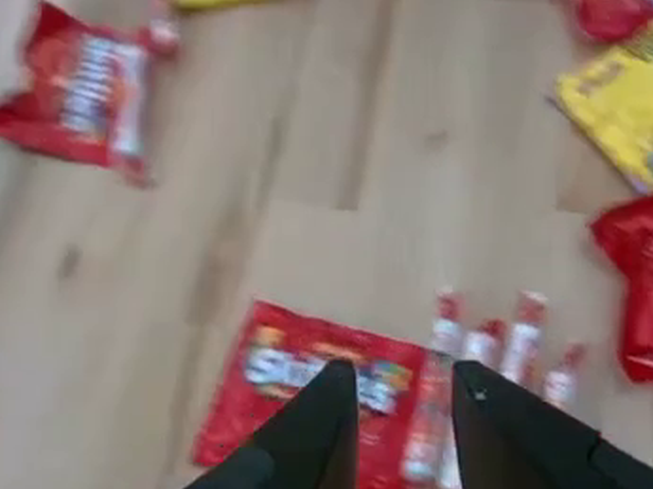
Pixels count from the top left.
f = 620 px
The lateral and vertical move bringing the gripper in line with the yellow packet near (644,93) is 122 mm to the right and 40 mm up.
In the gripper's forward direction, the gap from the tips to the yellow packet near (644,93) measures 192 mm.
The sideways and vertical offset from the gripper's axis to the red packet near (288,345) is 36 mm to the left and 56 mm down.
